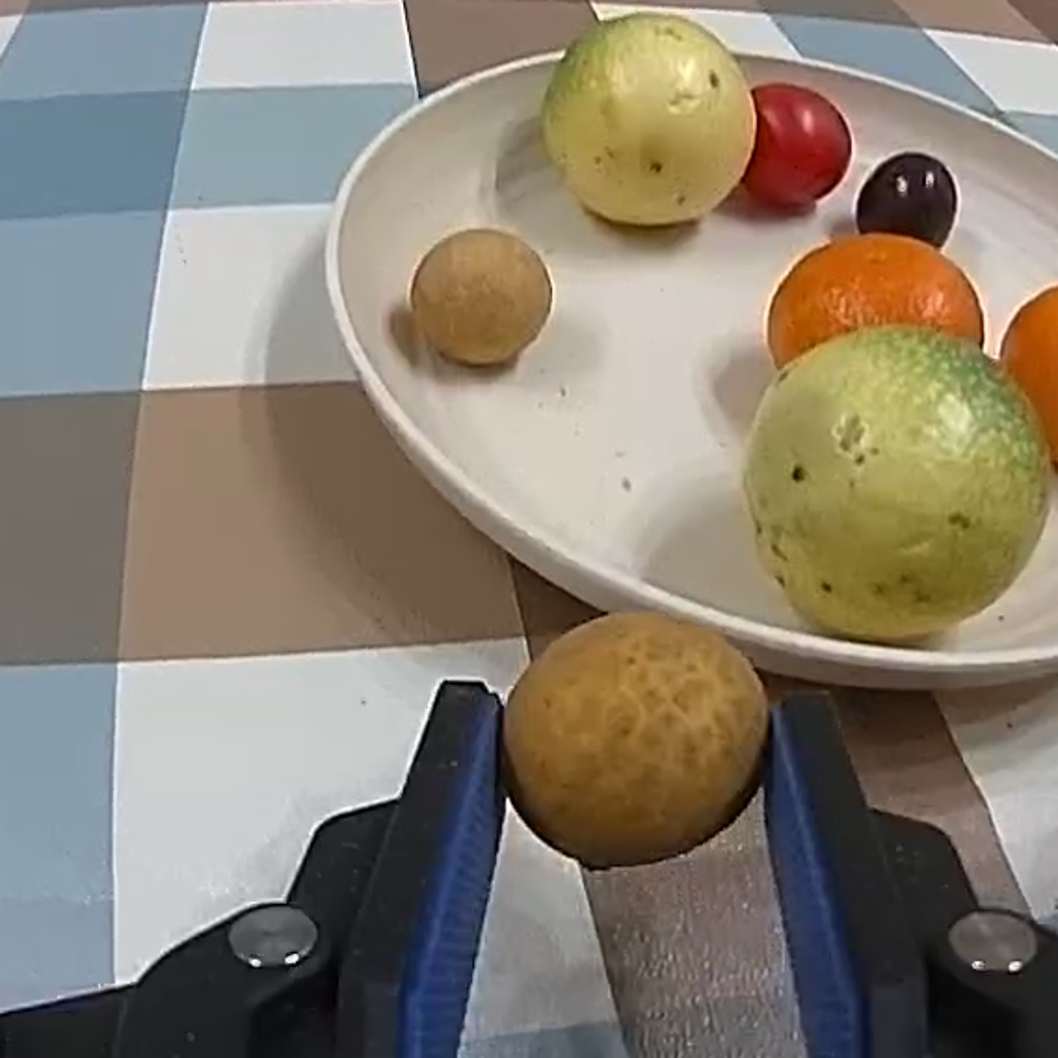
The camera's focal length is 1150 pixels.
Q1. If the robot grabbed at the view's centre and missed the big green fruit at (895,482), on which side of the big green fruit at (895,482) did that attempt land, left or right?
[A] left [B] right
A1. A

Q2. If the small longan at (482,296) were perfectly sharp in this shot, would any blur on the brown longan at (634,761) come from it being in front of the focus or behind the focus?
[A] in front of the focus [B] behind the focus
A2. A

Q3. Using a depth slice that isolates whichever of the big green fruit at (895,482) and the brown longan at (634,761) is nearer, would the slice contain the brown longan at (634,761)?
[A] yes [B] no
A3. A

Q4. Which side of the frame, right or left, is free of the big green fruit at (895,482)?
[A] left [B] right
A4. A

